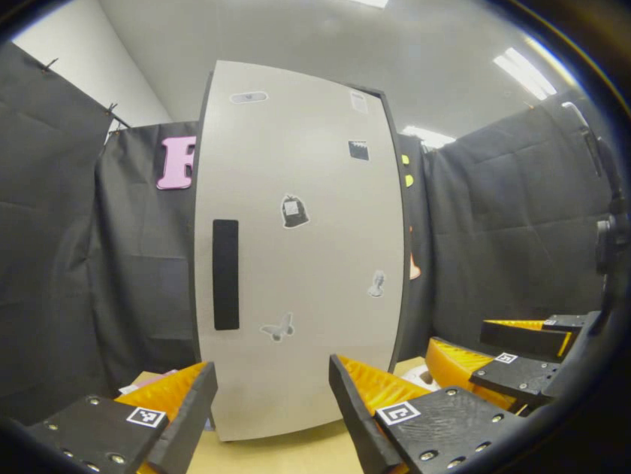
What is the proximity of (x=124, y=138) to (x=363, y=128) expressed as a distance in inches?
50.08

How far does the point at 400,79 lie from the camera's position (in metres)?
1.87

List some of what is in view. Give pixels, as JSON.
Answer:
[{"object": "tall pale grey cabinet", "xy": [301, 262]}, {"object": "black vertical handle", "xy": [225, 274]}]

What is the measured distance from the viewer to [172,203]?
96.4cm

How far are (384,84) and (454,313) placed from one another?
7.915 feet

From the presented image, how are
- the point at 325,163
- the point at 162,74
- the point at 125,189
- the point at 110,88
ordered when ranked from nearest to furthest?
1. the point at 325,163
2. the point at 125,189
3. the point at 110,88
4. the point at 162,74

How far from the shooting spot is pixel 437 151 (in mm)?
1313

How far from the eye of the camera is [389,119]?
1.607ft

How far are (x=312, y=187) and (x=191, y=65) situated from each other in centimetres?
265.6

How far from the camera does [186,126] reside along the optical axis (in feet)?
3.49

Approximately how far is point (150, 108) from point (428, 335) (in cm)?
345.2

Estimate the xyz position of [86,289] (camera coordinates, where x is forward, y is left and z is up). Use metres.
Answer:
(0.660, 0.962, -0.270)

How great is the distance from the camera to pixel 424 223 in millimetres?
1196

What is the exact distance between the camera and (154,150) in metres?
0.98

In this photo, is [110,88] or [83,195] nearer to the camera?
[83,195]

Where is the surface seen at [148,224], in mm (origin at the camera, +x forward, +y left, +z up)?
(886, 741, 64)

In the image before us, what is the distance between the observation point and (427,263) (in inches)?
44.54

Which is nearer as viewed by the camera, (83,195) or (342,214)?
(342,214)
